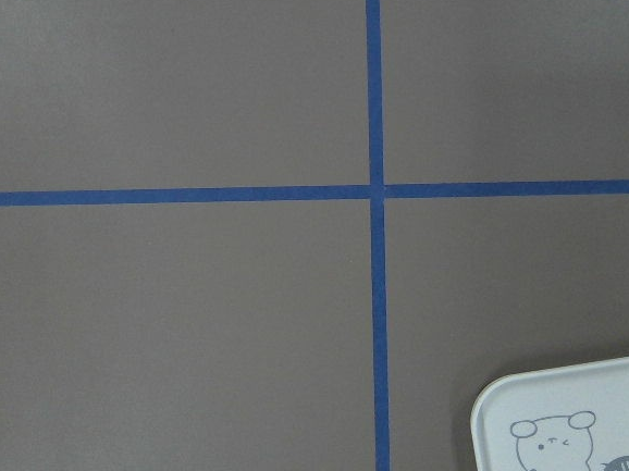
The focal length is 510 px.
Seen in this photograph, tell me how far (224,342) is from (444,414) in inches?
6.43

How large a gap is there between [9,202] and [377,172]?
0.265m

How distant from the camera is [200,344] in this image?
0.360m

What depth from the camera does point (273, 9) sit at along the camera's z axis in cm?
36.1

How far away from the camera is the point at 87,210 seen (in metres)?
0.361

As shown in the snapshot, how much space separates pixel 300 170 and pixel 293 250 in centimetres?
5.8

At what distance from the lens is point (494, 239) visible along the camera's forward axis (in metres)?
0.359

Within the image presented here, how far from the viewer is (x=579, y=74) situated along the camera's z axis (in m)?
0.360

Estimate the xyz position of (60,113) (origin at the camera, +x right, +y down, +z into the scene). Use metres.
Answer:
(-0.183, -0.088, 0.362)

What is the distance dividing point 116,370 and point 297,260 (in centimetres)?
15.1

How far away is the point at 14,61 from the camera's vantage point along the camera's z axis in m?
0.362

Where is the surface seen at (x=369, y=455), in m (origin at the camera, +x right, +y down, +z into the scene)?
(0.039, 0.155, 0.358)

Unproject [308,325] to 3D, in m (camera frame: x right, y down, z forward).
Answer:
(-0.004, 0.064, 0.359)

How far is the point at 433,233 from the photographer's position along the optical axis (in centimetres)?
35.9

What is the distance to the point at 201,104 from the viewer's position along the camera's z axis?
36.1cm

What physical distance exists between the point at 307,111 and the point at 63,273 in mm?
210

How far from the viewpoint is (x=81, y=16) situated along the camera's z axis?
1.188 feet

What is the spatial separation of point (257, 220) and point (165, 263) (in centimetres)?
7.2
